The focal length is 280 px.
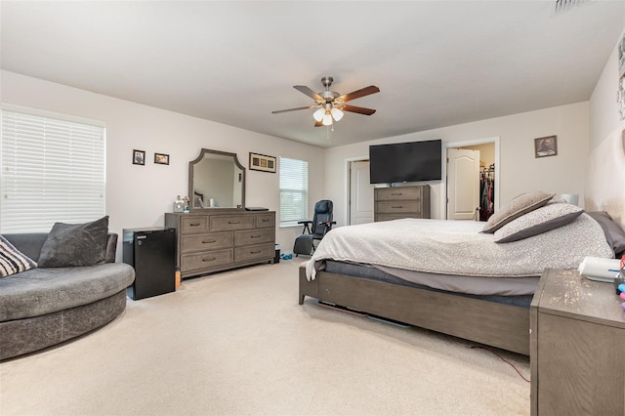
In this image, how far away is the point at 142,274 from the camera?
3129 millimetres

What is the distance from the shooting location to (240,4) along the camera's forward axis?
6.11ft

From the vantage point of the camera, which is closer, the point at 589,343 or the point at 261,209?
the point at 589,343

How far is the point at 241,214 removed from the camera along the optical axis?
4.49m

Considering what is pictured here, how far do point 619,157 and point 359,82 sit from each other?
2173 mm

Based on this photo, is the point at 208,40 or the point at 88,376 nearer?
the point at 88,376

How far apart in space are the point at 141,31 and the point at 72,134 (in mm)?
1914

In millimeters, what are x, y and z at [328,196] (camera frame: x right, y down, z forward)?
(375, -261, 6574)

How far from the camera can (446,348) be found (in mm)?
2039

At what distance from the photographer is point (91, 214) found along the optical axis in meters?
3.43

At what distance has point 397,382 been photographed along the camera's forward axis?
5.40ft

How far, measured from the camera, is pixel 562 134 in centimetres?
382

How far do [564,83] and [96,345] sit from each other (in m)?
5.05

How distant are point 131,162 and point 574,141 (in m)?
5.86

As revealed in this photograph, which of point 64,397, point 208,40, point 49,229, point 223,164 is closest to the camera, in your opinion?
point 64,397

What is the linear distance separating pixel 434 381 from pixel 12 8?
3.64m

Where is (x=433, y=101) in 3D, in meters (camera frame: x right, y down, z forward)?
(1.54, -1.36, 3.61)

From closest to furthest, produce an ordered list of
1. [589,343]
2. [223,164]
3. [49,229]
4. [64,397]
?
[589,343], [64,397], [49,229], [223,164]

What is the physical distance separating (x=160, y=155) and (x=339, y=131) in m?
2.93

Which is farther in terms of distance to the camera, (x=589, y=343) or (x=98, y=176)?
(x=98, y=176)

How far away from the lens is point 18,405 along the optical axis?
4.71ft

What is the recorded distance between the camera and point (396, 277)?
7.57 ft

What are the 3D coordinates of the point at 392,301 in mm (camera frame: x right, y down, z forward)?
(651, 762, 2311)
